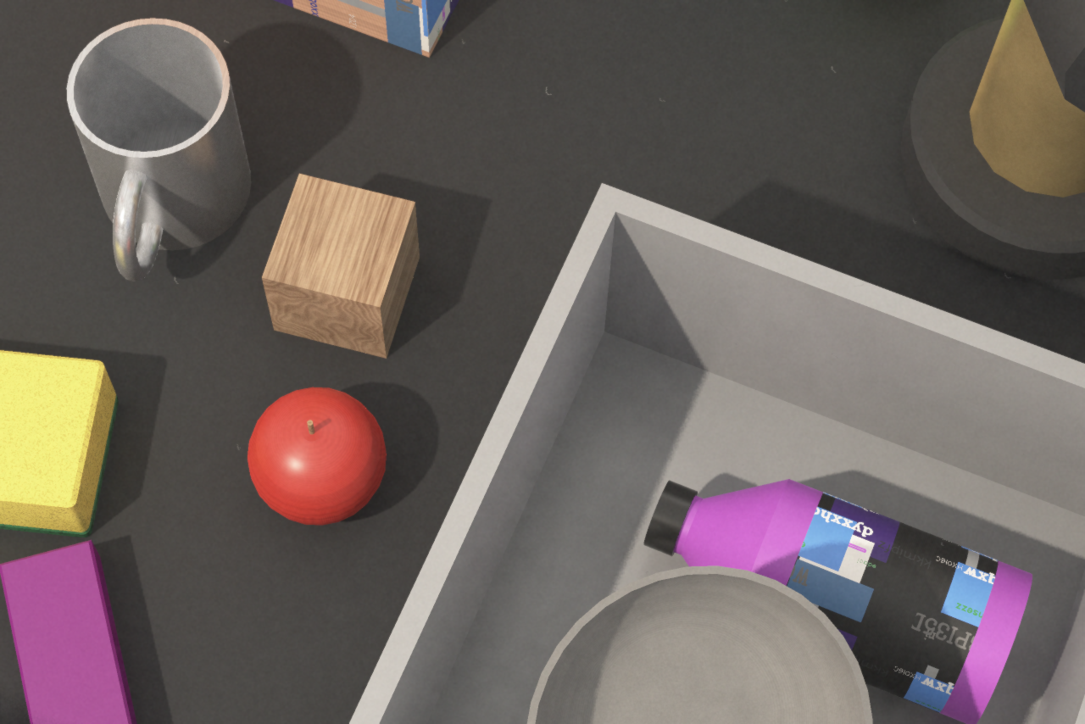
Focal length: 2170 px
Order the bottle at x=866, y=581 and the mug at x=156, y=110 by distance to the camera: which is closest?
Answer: the bottle
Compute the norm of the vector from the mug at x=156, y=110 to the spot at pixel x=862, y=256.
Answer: 34.3 cm
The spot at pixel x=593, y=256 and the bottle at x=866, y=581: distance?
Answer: 17.3 cm
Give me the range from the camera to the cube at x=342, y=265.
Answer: 96.1 cm
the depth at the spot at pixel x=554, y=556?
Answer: 96.1 cm
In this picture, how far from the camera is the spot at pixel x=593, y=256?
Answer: 89.1 cm
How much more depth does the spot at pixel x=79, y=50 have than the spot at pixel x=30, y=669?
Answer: 15.4 cm
